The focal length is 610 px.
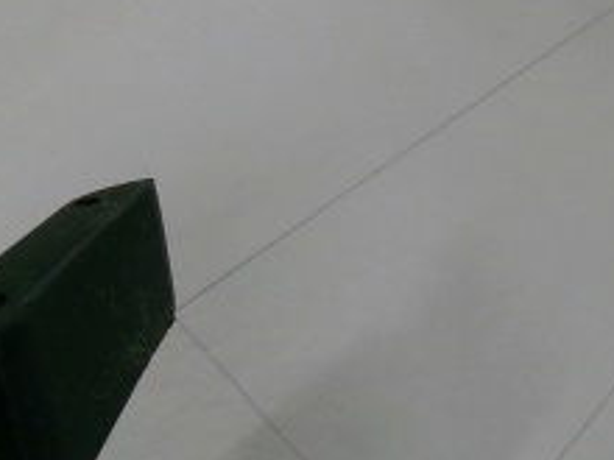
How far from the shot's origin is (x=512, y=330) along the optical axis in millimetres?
156

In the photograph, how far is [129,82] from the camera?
20.9cm

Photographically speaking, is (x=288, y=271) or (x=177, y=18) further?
(x=177, y=18)

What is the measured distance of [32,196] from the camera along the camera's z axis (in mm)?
182

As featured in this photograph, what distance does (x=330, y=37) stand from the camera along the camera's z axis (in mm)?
223

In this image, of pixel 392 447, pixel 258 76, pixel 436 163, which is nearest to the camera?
pixel 392 447

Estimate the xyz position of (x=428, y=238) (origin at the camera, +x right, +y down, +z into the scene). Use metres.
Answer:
(0.035, 0.002, 0.173)

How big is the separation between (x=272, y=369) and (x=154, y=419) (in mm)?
29

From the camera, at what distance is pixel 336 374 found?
0.15 meters

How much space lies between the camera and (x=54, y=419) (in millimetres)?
71

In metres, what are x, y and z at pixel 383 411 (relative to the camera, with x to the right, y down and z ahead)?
(0.019, 0.044, 0.143)

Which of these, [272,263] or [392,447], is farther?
[272,263]

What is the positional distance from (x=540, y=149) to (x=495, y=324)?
0.07m

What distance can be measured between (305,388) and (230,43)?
129 millimetres

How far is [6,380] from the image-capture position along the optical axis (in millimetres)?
67

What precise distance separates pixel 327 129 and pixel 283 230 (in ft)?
0.14

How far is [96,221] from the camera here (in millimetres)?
85

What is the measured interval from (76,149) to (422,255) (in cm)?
10.7

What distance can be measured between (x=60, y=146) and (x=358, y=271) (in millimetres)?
97

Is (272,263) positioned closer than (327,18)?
Yes

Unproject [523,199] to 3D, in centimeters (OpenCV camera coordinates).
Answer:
(6.7, -1.0, 18.1)

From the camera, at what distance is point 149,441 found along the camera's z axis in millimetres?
140

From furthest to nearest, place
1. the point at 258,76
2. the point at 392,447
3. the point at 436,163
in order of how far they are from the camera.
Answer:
the point at 258,76 → the point at 436,163 → the point at 392,447
